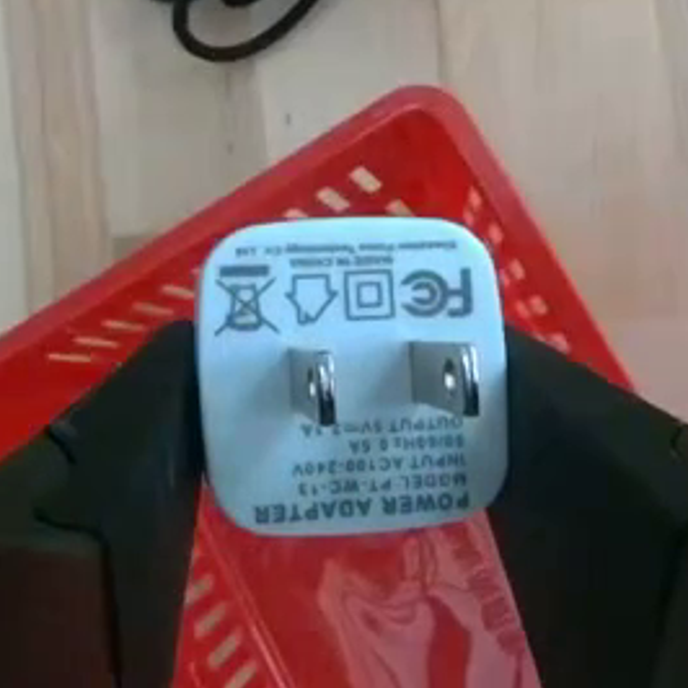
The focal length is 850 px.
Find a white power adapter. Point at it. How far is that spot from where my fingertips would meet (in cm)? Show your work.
Where the fingertips would meet: pixel (355, 369), depth ≈ 10.9 cm
White power adapter: pixel (347, 303), depth ≈ 8.5 cm
Forward = object depth - fingertip depth = 8.5 - 10.9 = -2.4 cm
Right of the fingertips ≈ -0.3 cm
Down from the fingertips ≈ -1.1 cm
Straight-line distance = √(forward² + right² + down²) = √((-2.4)² + (-0.3)² + (-1.1)²) = 2.7 cm
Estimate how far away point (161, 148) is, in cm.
21.3
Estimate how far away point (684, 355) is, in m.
0.174
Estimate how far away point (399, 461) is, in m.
0.084
